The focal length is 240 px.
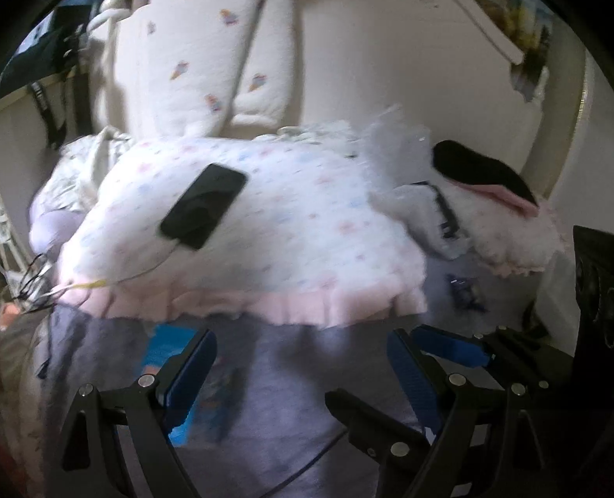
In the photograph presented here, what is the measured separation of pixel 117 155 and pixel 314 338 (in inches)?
21.87

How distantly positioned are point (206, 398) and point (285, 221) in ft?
0.81

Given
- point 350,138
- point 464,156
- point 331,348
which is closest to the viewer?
point 331,348

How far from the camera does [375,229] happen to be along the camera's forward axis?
1.117ft

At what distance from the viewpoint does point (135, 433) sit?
0.04 metres

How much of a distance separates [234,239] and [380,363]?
0.25 meters

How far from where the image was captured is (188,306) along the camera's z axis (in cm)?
26.8

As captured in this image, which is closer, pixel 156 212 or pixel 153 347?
pixel 153 347

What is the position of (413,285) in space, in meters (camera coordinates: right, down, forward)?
(0.153, 0.050, 0.321)

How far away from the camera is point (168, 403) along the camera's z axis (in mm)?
57

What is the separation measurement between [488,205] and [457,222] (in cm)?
10.2

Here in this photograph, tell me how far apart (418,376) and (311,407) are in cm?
18.2

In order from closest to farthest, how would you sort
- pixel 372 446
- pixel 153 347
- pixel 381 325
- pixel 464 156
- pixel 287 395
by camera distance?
pixel 372 446 → pixel 153 347 → pixel 287 395 → pixel 381 325 → pixel 464 156

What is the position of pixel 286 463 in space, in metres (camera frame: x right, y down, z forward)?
(-0.019, 0.204, 0.161)

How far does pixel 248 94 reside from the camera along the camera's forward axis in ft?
1.41

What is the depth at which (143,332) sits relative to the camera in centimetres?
23.6

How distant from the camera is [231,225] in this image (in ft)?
1.08

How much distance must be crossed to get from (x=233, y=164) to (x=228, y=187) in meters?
0.05

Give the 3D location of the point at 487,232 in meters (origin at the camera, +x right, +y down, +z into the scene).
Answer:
(0.400, -0.044, 0.422)

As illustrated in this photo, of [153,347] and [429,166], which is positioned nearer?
[153,347]

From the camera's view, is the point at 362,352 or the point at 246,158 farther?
the point at 246,158

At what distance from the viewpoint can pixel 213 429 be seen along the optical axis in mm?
175

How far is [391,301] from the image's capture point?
0.31 metres
